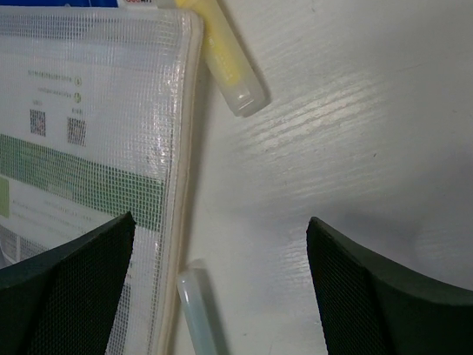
- To be placed on the yellow highlighter seen at (x=216, y=49), does the pale green pen seen at (x=199, y=326) have to go down or up in the frame?
- Up.
- In this view, are the fingertips located to the right of the pale green pen seen at (x=199, y=326)? True or false?
- True.
- gripper goes 5.1 cm forward, fingertips past the yellow highlighter seen at (x=216, y=49)? True or false?
- False.
